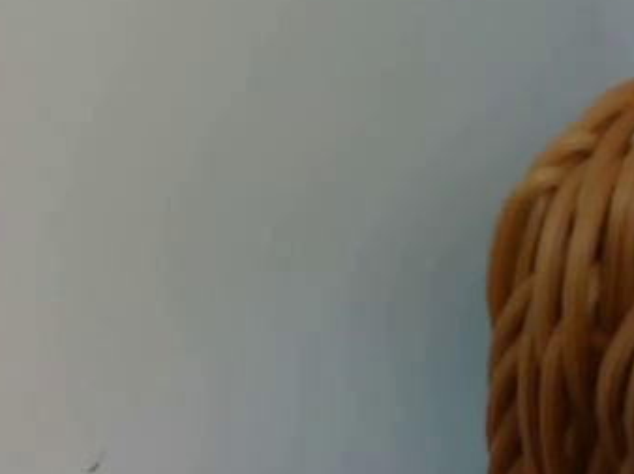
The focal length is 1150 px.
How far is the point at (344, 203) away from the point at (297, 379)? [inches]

1.9 inches

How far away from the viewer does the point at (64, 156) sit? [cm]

24.8 centimetres

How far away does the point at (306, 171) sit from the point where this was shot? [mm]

299 millimetres

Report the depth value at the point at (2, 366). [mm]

248 millimetres

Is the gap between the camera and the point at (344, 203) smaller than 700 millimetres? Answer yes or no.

yes

